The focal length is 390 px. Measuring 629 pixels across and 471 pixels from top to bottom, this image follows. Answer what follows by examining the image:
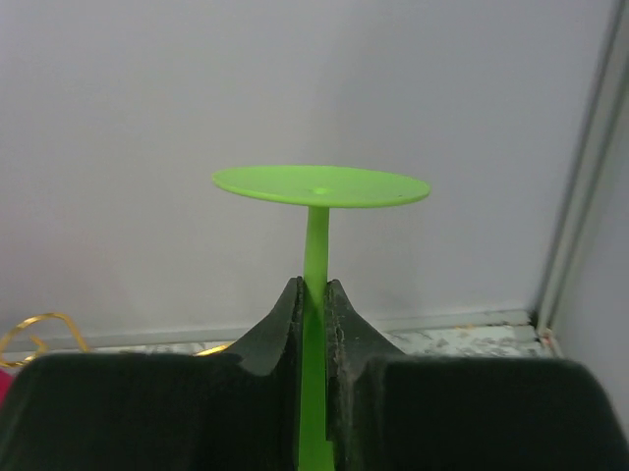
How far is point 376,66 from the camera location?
0.38 meters

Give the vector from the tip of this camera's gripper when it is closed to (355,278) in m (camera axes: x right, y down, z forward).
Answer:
(0.057, 0.039, 0.430)

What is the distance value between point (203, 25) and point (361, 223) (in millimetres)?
288

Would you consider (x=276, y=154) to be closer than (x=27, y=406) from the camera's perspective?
No

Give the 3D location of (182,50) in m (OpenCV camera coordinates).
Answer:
(-0.137, -0.191, 0.385)

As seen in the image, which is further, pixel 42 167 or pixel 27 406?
pixel 42 167

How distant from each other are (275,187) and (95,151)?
0.43 meters

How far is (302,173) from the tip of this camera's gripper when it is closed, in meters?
0.05

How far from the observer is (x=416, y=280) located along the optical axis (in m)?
0.57

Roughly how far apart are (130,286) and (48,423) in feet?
2.16

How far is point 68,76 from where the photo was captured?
0.41 m

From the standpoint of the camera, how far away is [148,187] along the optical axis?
494mm

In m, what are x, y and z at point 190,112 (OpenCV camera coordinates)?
(-0.142, -0.142, 0.426)

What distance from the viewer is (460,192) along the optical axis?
1.549ft

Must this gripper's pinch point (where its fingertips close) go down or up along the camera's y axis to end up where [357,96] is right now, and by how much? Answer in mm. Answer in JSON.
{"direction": "up", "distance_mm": 170}

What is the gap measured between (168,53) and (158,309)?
42.9 centimetres

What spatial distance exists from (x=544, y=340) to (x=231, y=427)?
0.66m

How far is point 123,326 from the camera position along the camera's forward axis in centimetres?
69.3

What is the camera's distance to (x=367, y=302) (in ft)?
2.01

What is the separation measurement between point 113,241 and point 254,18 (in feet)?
1.23

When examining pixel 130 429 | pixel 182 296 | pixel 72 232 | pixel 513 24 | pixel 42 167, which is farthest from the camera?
pixel 182 296

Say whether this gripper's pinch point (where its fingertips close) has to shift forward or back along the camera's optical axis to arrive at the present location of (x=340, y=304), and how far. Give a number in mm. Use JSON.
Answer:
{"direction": "back", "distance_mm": 35}

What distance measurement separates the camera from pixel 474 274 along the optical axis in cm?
56.1

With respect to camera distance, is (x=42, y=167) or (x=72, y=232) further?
(x=72, y=232)

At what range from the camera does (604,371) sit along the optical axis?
47.0cm

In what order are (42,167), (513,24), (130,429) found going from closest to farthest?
(130,429)
(513,24)
(42,167)

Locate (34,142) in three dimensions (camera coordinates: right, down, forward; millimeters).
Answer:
(-343, -118, 461)
